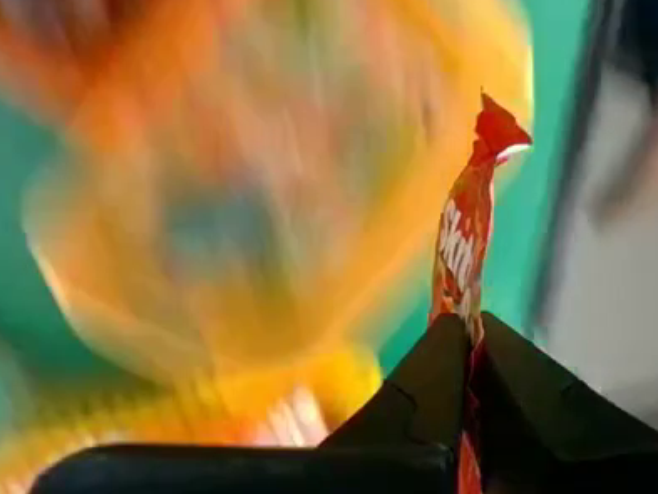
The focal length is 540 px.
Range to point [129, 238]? Approx. 20.5 centimetres
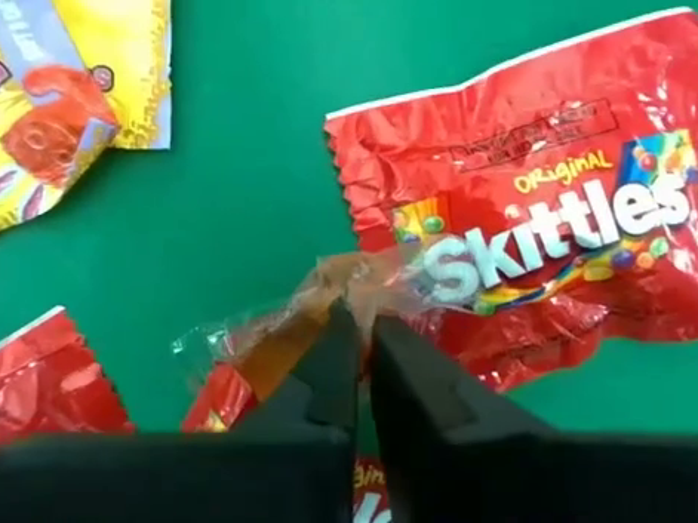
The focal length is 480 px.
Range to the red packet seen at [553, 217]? Approx. 10.5 centimetres
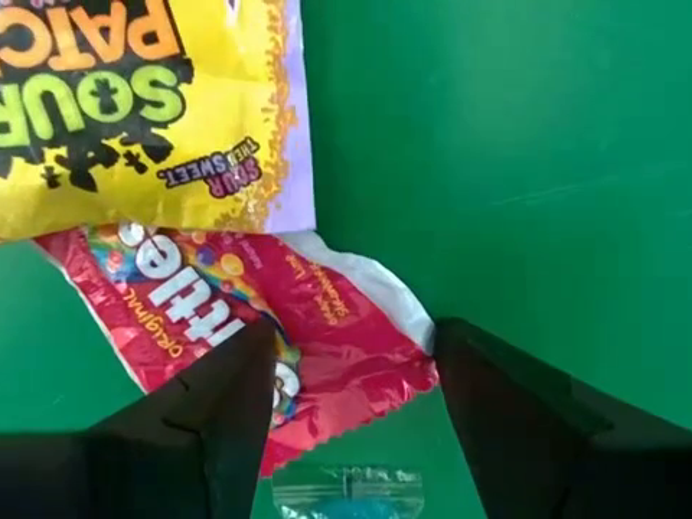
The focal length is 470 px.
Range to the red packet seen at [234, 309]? Approx. 9.8 centimetres
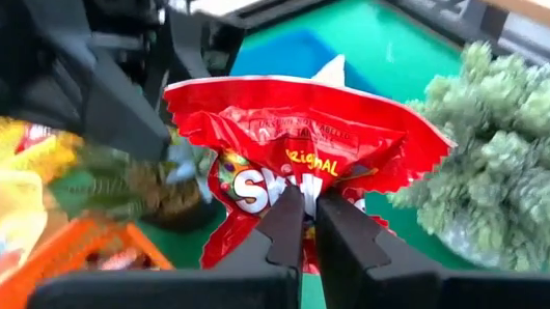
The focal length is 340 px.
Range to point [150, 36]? Approx. 17.3 centimetres
